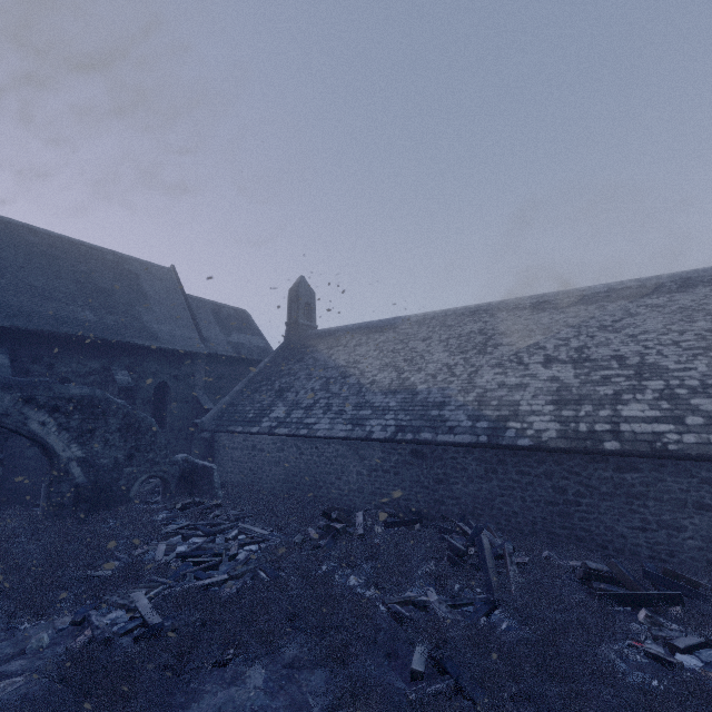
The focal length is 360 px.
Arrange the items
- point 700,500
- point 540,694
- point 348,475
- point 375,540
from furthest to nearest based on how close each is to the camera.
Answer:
point 348,475, point 375,540, point 700,500, point 540,694

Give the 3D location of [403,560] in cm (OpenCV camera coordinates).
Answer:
(113, 488, 851)

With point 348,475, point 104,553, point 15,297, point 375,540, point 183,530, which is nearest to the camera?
point 104,553

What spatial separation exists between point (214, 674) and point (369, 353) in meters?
14.2

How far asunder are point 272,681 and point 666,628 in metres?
6.58

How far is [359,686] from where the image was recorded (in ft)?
15.4

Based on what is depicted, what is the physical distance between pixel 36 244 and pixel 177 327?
24.5 ft

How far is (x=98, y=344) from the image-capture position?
16.8 metres

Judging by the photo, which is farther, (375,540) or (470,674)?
(375,540)

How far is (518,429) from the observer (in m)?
10.6

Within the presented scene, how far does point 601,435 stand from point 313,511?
9.07 meters

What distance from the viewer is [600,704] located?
4637mm

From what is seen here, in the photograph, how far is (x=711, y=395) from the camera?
9.10 m

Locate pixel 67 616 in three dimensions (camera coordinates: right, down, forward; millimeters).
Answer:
(-5369, 4852, 6621)

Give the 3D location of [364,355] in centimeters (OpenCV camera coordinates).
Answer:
(43, -3, 1827)

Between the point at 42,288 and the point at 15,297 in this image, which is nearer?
the point at 15,297

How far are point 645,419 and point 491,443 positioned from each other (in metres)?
3.87

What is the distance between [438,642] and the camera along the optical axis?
5.64 metres

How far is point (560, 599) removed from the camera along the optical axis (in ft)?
21.6

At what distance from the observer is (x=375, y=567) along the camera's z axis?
8227 mm

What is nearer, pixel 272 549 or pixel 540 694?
pixel 540 694

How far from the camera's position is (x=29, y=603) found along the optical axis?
21.7 feet

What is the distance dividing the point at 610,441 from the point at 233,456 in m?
15.3
